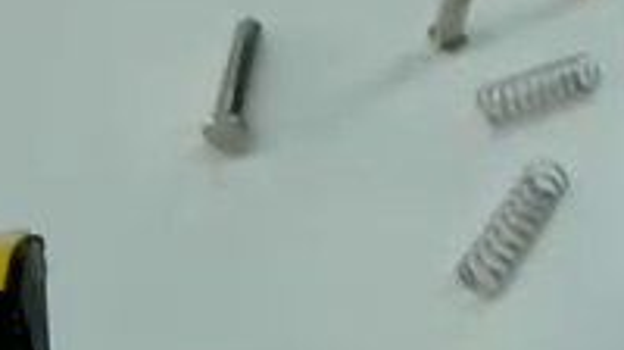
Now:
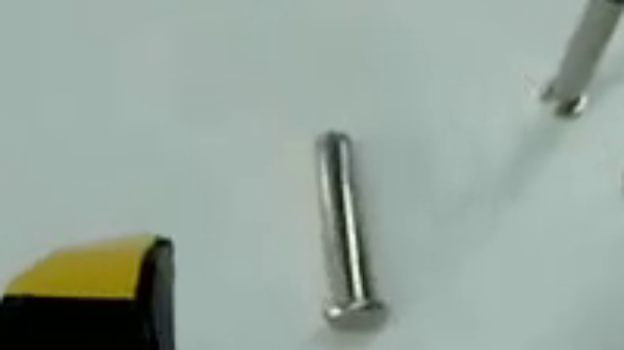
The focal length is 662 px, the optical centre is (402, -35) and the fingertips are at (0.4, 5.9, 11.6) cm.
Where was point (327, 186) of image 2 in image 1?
[235, 48]
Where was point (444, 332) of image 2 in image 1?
[301, 169]
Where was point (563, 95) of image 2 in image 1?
[444, 33]
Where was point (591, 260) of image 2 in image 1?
[436, 148]
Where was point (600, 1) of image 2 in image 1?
out of view
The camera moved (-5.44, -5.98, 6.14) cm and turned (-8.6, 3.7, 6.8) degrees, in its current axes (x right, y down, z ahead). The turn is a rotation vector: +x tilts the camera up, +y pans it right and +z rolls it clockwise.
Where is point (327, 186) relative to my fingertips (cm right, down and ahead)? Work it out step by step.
In image 1: (235, 48)
Lens distortion: small
Without the rotation = (235, 48) rotated by (8.6, -3.7, -6.8) degrees = (196, -29)
Parallax in y = -29 - 186 = -215 px
Pixels from centre = -29 - (-35) = 6 px
Depth = (focal length · move down - pixels from centre · move ahead) / parallax = (662 · (-5.98) - 6 · 6.14) / (-215) = (-3958.76 - 36.84) / (-215) = -3995.6 / (-215) = 18.6 cm
Right of the camera ≈ -2.2 cm
Down from the camera ≈ 6.5 cm
From the fingertips = (right, down, depth) - fingertips = (-2.2, 6.5, 18.6) - (0.4, 5.9, 11.6) = (-2.6, 0.6, 7.0) cm
Between the fingers? no
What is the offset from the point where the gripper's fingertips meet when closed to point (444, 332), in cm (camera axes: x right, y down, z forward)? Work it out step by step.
In image 1: (301, 169)
Lens distortion: too large to triangulate
Estimated depth ≈ 16.3 cm
Right of the camera ≈ 1.2 cm
Down from the camera ≈ 10.2 cm
From the fingertips = (right, down, depth) - fingertips = (1.2, 10.2, 16.3) - (0.4, 5.9, 11.6) = (0.8, 4.3, 4.7) cm
Between the fingers? no
